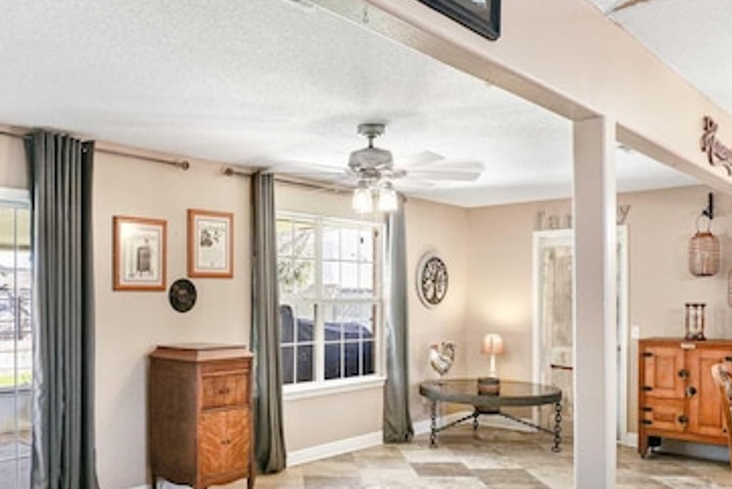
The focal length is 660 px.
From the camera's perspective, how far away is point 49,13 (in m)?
2.36

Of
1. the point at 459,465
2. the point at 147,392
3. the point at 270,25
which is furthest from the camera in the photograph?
the point at 459,465

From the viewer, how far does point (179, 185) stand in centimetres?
474

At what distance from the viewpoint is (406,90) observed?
342 centimetres

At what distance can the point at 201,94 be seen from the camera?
3.36 meters

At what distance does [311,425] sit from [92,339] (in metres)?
2.34

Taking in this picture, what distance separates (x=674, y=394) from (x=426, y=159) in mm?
3350

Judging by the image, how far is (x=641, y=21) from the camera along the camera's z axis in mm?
2816

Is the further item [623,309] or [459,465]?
[623,309]

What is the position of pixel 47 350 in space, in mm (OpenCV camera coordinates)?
(-1900, 624, 3710)

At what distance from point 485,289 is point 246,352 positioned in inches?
152

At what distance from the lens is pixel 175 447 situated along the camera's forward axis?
13.6 ft

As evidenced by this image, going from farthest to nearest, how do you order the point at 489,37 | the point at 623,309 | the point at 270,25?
the point at 623,309
the point at 270,25
the point at 489,37

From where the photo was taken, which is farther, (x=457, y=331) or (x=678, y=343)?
(x=457, y=331)

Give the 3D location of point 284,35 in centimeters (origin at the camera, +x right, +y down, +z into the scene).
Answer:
(-33, -81, 269)

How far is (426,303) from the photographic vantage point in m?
7.09

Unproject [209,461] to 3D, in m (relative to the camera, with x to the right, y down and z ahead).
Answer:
(-1.01, 1.41, 4.09)

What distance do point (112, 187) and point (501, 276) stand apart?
4.59 metres

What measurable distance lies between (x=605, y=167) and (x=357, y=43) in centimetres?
107

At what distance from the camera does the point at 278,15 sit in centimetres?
251

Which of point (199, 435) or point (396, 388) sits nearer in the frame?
point (199, 435)

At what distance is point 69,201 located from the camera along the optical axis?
154 inches

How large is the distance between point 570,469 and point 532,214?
285cm
